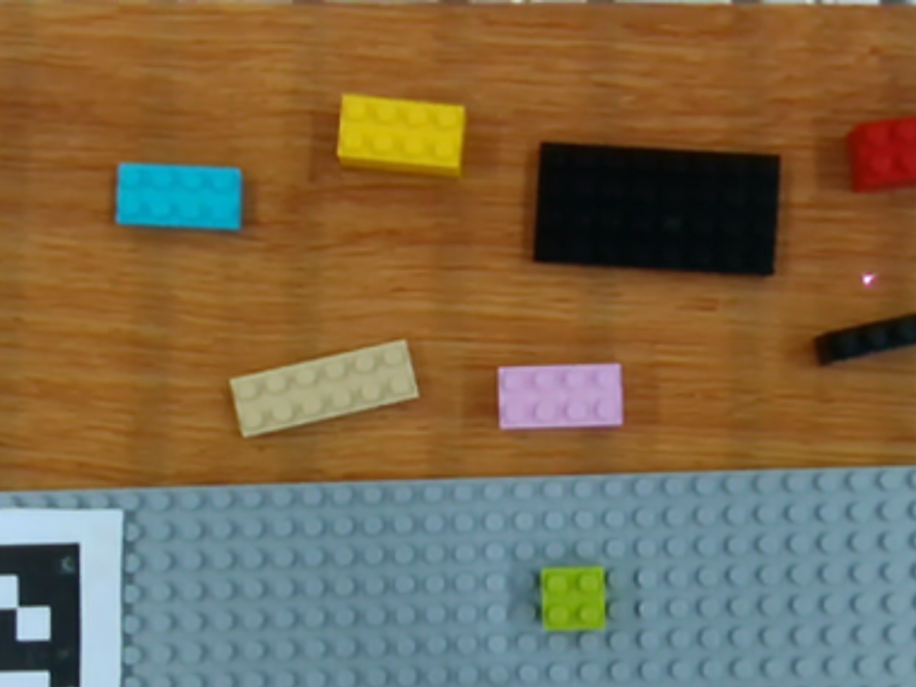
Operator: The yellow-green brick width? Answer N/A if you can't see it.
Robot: Close to 0.016 meters.
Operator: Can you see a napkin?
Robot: No.
